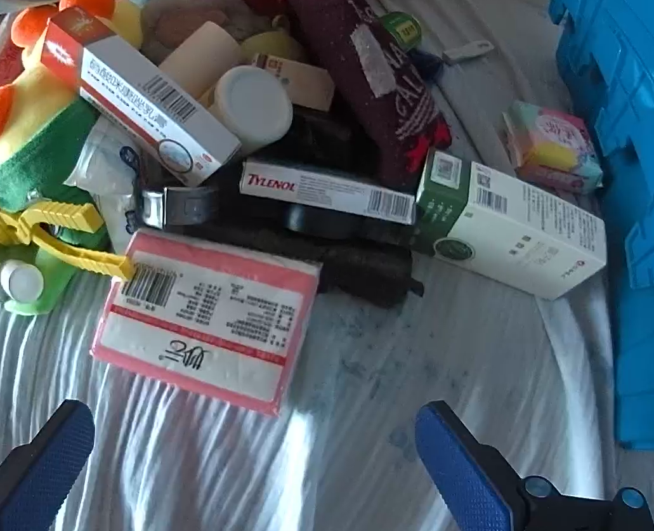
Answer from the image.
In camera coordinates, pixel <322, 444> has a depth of 8 inches.
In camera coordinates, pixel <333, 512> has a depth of 8 inches.
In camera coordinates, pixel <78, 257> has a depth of 8 inches.
